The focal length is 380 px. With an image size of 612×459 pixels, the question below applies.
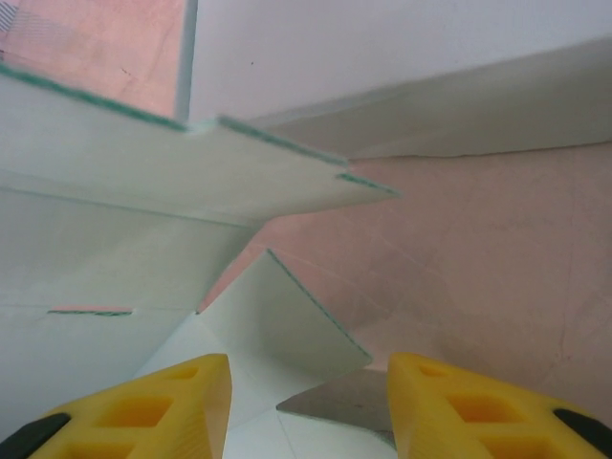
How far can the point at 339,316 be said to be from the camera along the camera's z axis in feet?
0.406

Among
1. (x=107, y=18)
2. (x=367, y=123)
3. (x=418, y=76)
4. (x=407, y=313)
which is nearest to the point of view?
(x=418, y=76)

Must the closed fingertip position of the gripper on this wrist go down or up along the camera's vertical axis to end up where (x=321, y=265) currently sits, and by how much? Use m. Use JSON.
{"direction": "up", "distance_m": 0.023}

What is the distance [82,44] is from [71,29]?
0.165 feet

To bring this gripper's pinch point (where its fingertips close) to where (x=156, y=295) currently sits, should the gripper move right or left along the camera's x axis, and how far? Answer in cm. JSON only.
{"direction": "left", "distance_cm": 4.1}

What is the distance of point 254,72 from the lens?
96 millimetres

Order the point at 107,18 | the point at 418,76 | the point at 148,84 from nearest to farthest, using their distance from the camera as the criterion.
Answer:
the point at 418,76
the point at 148,84
the point at 107,18

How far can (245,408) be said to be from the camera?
4.81 inches

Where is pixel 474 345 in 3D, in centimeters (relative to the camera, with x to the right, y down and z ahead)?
(4.4, 2.9, 9.5)

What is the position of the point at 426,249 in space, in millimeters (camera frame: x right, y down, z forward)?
(35, 5, 105)

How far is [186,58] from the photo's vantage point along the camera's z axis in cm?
12.0

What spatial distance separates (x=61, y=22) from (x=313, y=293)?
16.91 inches

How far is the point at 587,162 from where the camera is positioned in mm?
81

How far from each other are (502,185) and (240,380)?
9.2 cm

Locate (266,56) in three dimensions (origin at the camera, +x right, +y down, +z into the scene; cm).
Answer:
(-0.9, -4.3, 9.3)

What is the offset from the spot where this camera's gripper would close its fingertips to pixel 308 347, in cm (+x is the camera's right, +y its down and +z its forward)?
(0.0, -0.4, 0.8)

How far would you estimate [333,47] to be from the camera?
0.253 ft

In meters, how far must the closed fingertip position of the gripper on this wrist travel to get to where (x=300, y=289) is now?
0.020

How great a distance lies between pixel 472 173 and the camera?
97mm

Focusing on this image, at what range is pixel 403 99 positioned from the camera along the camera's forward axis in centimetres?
7.0

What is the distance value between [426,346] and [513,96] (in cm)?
6.8

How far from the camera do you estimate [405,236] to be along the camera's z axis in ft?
0.358

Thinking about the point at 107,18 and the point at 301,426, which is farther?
the point at 107,18

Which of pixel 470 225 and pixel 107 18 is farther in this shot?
pixel 107 18

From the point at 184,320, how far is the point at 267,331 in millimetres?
31

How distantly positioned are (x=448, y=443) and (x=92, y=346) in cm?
10.1

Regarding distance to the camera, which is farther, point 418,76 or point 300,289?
point 300,289
